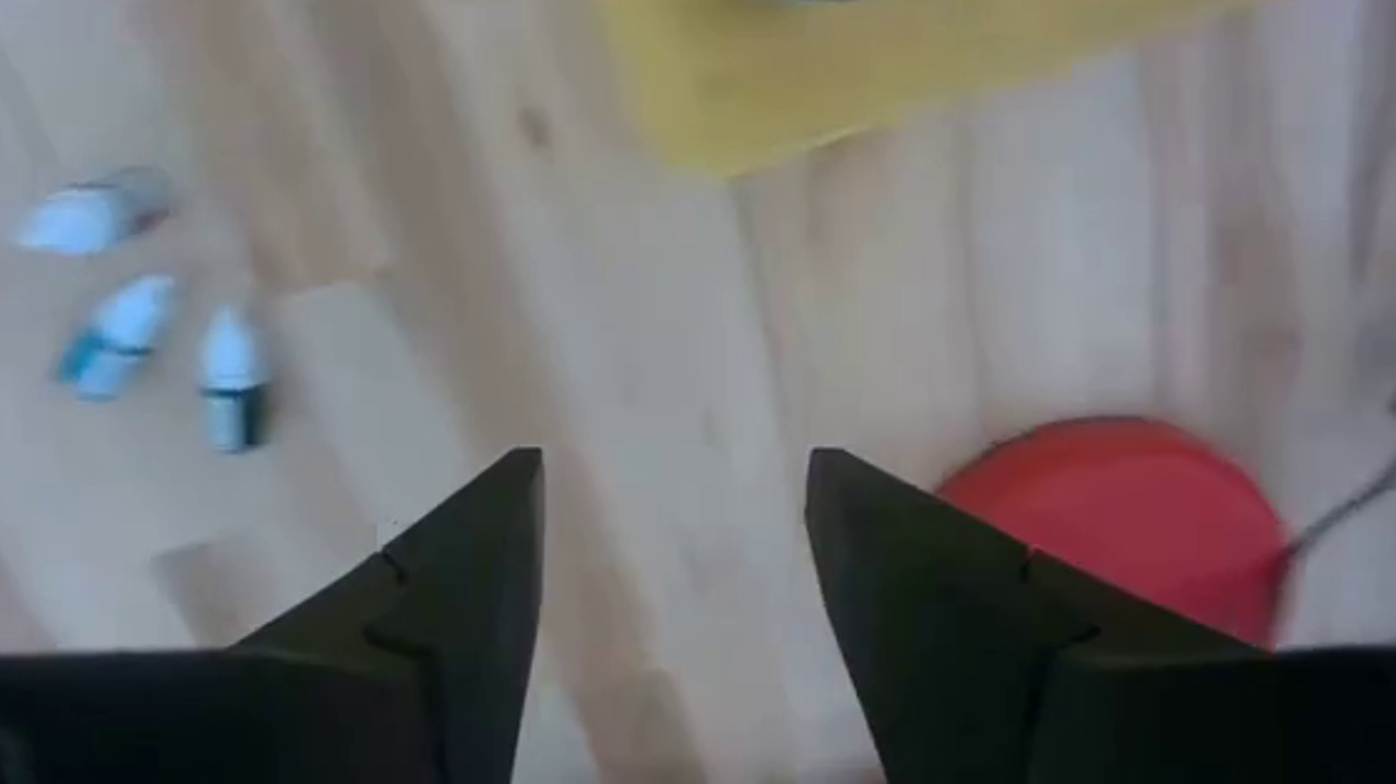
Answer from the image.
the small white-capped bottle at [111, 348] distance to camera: 9.9 in.
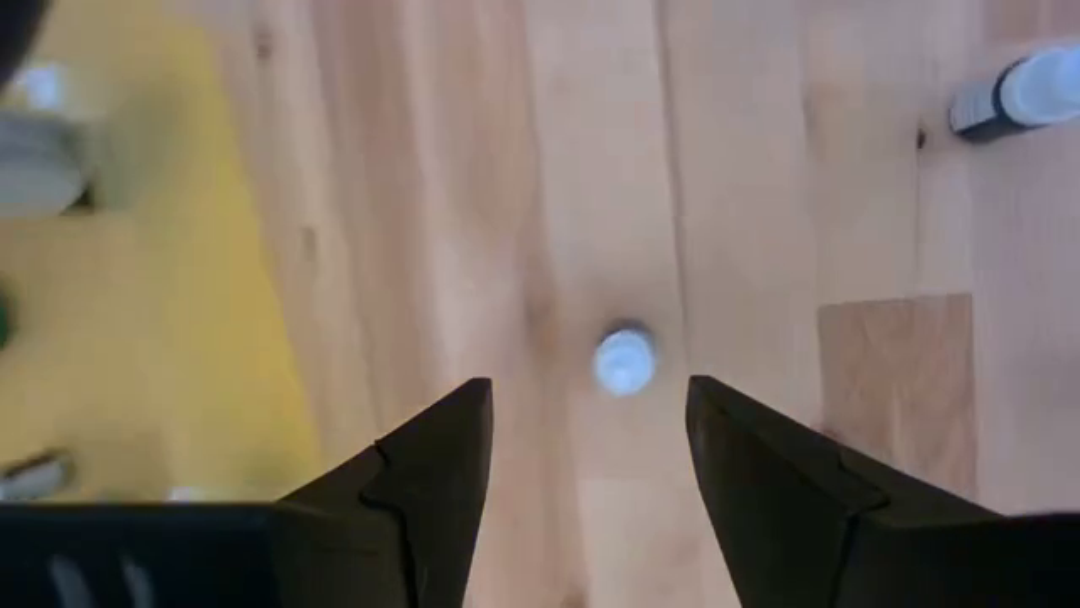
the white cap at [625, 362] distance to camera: 6.3 in.
